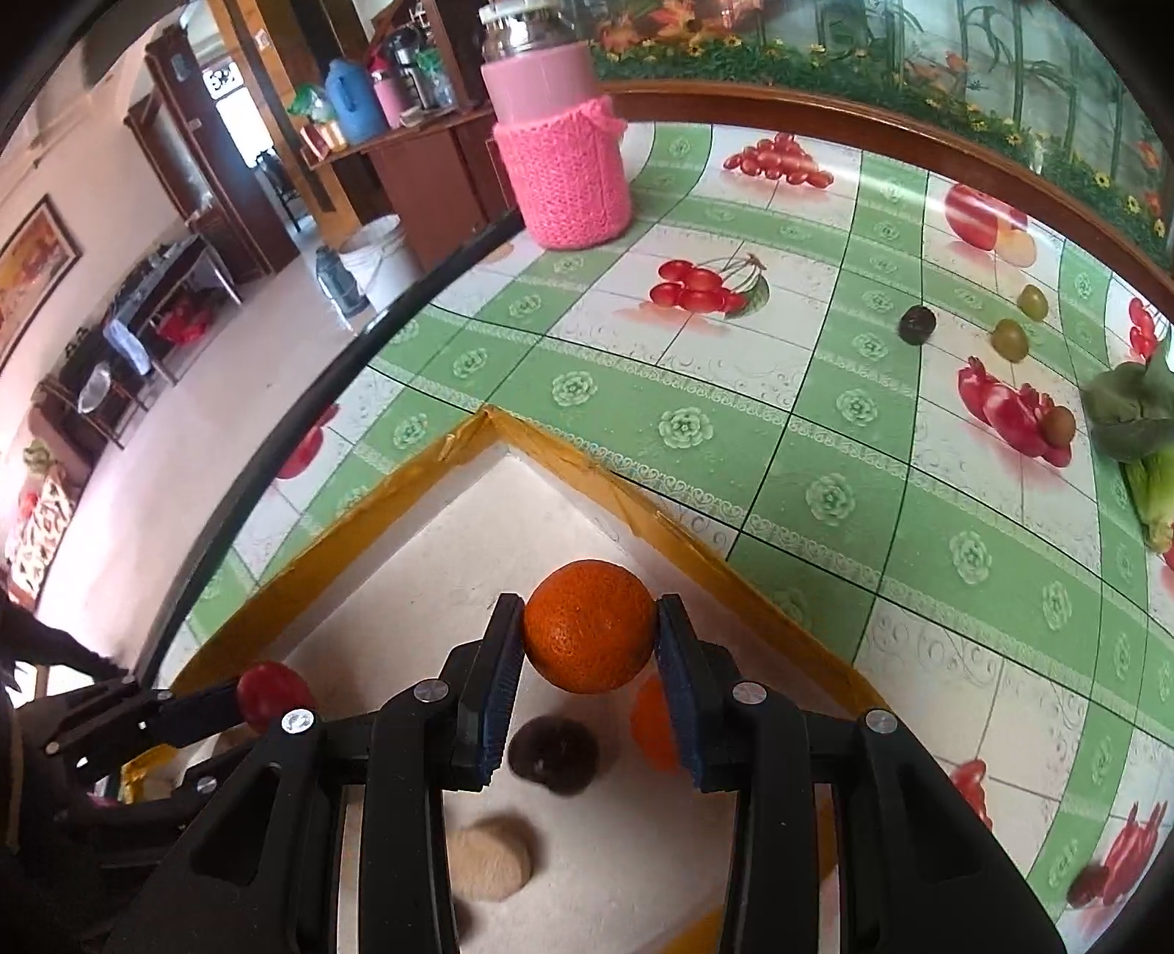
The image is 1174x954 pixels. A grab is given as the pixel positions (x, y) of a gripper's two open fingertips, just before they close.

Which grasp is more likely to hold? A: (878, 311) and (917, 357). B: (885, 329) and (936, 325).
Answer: B

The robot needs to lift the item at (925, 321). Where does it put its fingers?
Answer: [[895, 309], [935, 354]]

